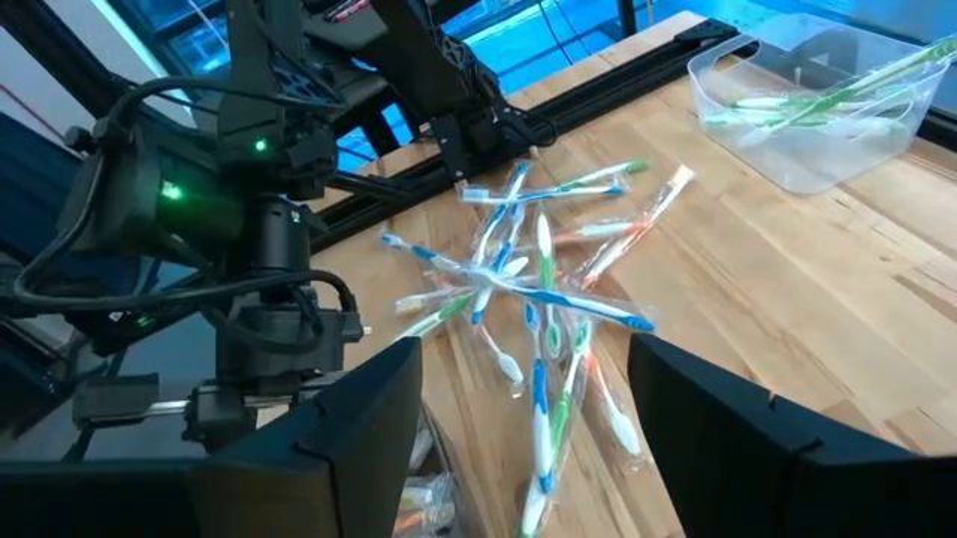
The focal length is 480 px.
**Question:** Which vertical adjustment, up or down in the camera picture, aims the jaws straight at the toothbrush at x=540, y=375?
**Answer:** Down

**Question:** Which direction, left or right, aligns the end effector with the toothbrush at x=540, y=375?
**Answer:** Right

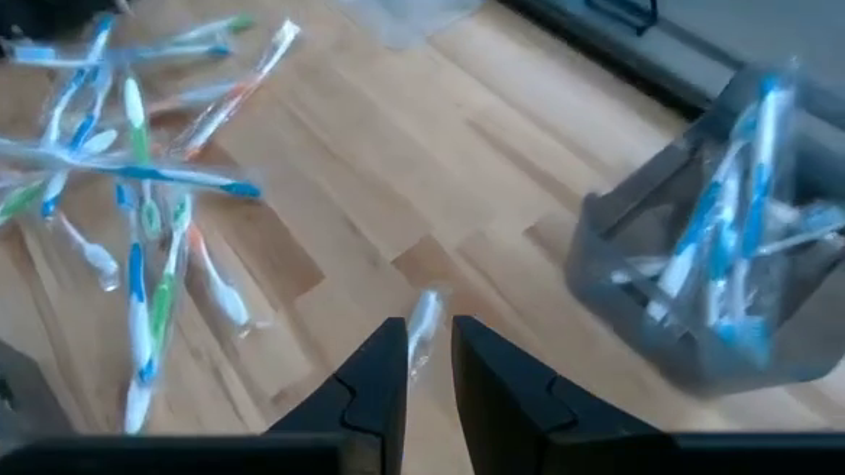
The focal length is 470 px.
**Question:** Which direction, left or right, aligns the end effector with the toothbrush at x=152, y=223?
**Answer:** Left

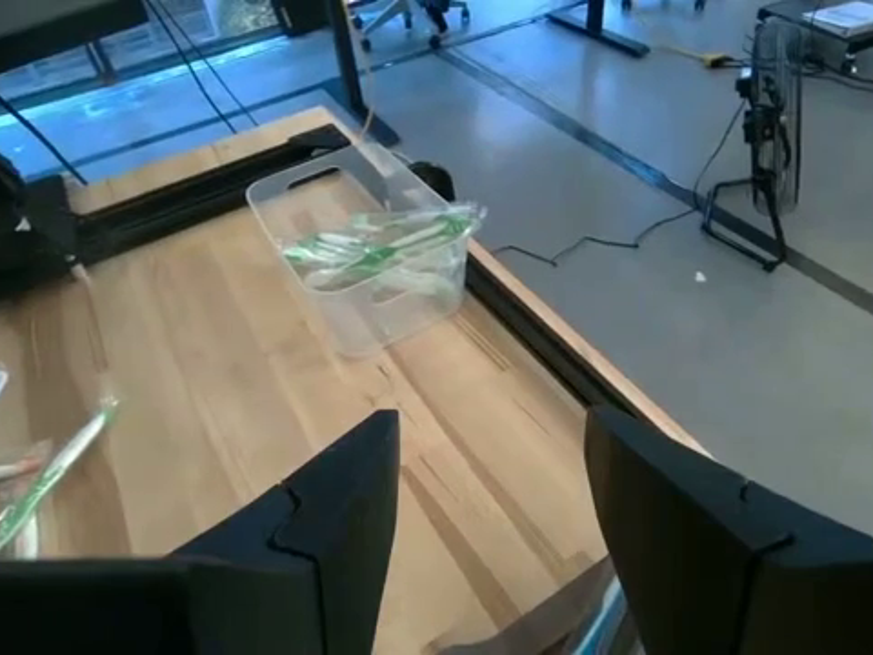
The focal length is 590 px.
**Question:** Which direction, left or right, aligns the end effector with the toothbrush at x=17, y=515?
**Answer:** Left

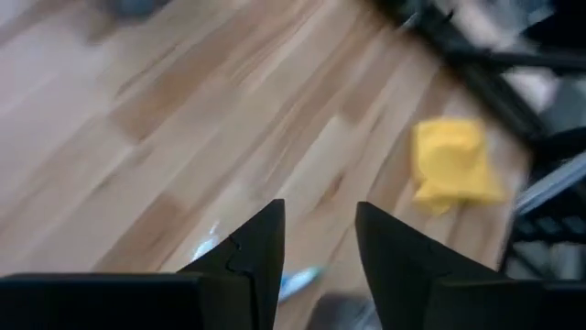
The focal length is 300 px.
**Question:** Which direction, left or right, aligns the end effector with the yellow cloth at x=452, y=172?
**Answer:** Right

